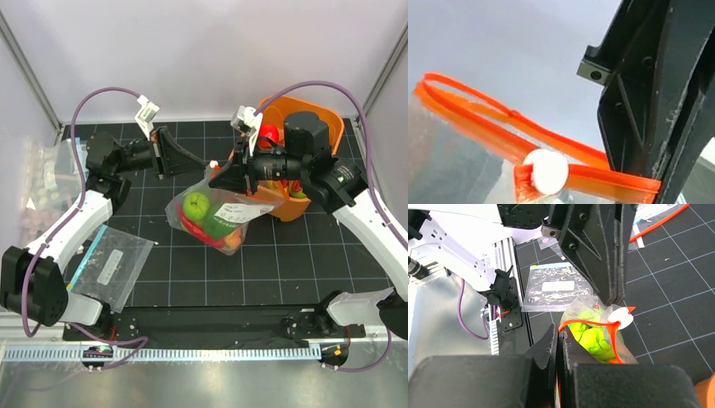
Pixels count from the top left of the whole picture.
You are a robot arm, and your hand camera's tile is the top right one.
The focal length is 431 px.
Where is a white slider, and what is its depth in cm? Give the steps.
Position in the image: (545, 173)
Endpoints: (530, 153), (563, 186)
Apparent size = sqrt((563 - 530)^2 + (186 - 153)^2) = 47 px
Physical size ≈ 1.7 cm
Depth = focal length * physical size / apparent size = 431 * 1.7 / 47 = 15.6 cm
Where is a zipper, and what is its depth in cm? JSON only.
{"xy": [609, 183], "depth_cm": 16.7}
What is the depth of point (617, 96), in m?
0.213
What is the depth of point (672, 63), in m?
0.167
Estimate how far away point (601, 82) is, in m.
0.229
